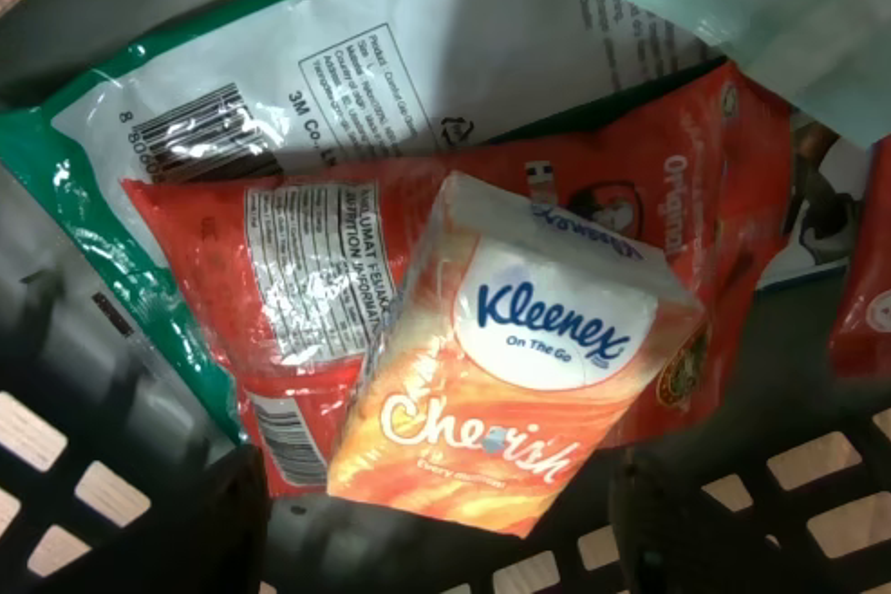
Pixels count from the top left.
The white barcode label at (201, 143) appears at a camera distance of 14 centimetres.
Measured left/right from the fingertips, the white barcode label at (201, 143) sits 6 centimetres to the left.
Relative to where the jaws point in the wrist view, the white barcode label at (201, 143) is 4 centimetres up.
